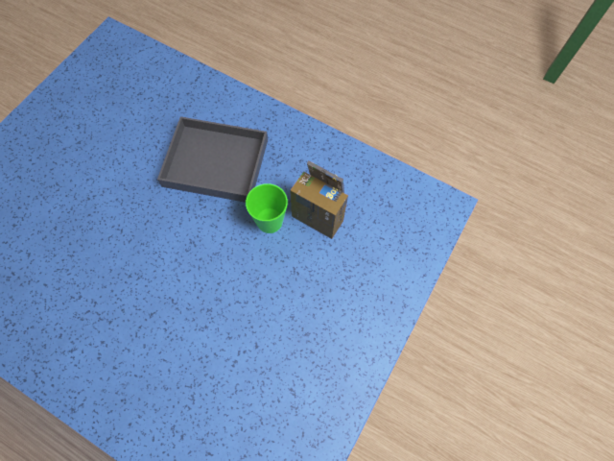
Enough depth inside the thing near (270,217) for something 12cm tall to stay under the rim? No.
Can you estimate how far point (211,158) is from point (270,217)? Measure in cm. 17
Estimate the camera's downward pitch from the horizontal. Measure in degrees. 67
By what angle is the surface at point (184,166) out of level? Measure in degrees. 0
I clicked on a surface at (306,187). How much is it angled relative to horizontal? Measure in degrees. 0
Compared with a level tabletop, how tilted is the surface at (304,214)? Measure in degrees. 90
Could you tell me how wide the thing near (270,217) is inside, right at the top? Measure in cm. 7
